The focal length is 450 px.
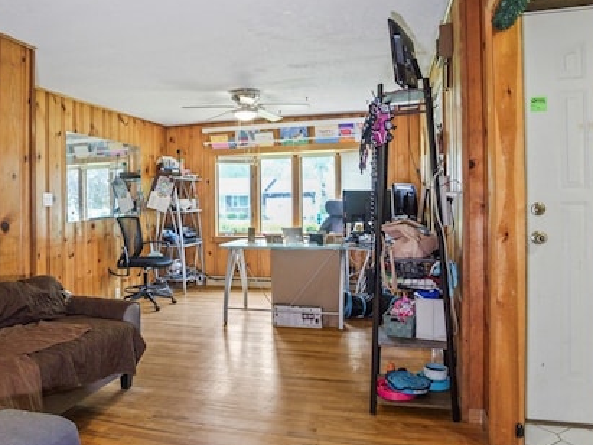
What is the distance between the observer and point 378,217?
2.53 metres

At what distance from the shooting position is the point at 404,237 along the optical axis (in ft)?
8.74

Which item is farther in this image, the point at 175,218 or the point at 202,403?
the point at 175,218

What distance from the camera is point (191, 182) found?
6607 millimetres

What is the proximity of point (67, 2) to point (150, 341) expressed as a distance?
2.62 m

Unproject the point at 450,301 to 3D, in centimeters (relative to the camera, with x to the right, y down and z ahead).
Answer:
(81, 42, 256)

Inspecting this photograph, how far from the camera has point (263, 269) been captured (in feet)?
21.1

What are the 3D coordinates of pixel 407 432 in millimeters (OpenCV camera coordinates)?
(540, 1051, 2359)

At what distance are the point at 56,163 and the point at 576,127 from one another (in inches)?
177

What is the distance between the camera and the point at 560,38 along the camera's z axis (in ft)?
7.92

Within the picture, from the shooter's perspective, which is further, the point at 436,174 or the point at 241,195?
the point at 241,195

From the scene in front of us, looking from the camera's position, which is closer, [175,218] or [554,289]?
[554,289]

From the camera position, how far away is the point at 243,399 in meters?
2.67

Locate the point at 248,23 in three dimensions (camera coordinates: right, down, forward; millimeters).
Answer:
(-321, -1293, 2915)

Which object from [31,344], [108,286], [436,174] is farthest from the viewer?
[108,286]

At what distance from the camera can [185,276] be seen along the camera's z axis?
5.90 m

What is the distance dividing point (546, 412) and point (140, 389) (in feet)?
7.36

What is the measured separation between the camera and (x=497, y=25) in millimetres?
2180

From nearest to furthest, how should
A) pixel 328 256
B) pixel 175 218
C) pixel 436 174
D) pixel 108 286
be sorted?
pixel 436 174, pixel 328 256, pixel 108 286, pixel 175 218

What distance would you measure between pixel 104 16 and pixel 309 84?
92.6 inches

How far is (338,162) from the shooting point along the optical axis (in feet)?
20.8

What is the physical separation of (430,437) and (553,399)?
2.16 feet

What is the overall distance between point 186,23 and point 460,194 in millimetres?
1953
